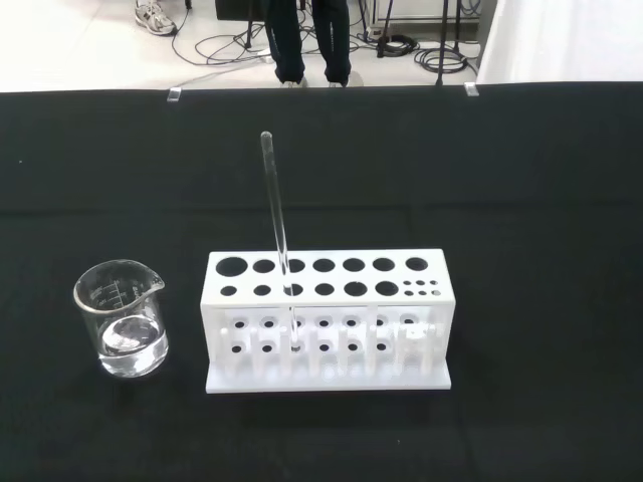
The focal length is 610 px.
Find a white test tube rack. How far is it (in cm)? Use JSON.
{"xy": [374, 310], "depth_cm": 55.0}
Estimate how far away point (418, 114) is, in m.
0.984
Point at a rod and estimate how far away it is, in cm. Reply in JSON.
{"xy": [266, 138], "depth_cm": 45.5}
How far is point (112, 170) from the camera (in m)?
0.861
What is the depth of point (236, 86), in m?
2.683
